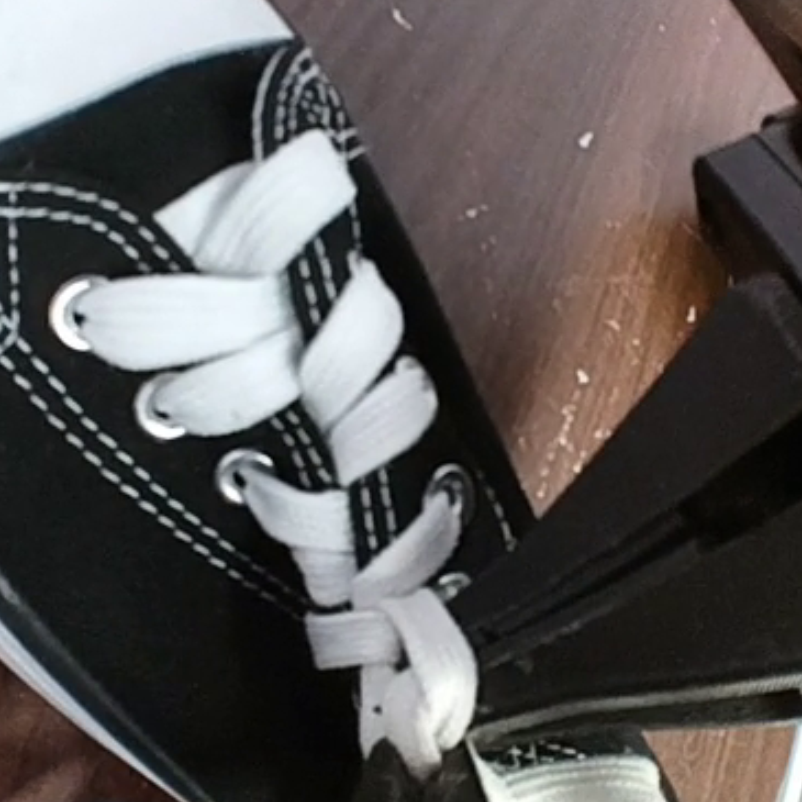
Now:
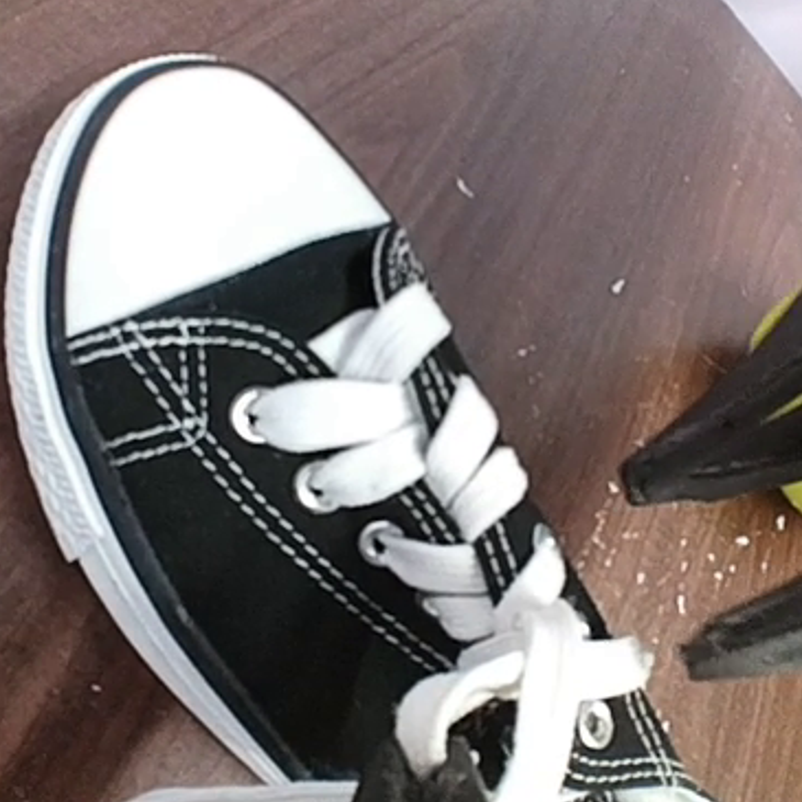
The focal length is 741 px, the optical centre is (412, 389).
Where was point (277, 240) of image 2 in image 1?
[123, 58]
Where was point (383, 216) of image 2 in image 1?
[279, 31]
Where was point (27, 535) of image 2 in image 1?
out of view
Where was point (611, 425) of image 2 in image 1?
[579, 302]
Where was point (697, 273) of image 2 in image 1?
[675, 131]
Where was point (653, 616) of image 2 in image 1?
hidden
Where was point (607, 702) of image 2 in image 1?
hidden
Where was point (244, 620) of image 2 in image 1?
[90, 590]
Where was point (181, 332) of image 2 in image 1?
out of view
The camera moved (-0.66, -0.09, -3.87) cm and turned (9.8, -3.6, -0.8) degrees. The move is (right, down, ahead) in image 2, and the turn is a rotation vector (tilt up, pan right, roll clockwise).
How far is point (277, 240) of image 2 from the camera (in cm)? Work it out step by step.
In image 1: (123, 58)
Lens distortion: too large to triangulate
Depth ≈ 13.0 cm
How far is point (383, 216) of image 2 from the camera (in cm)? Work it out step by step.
In image 1: (279, 31)
Lens distortion: too large to triangulate
Depth ≈ 14.8 cm
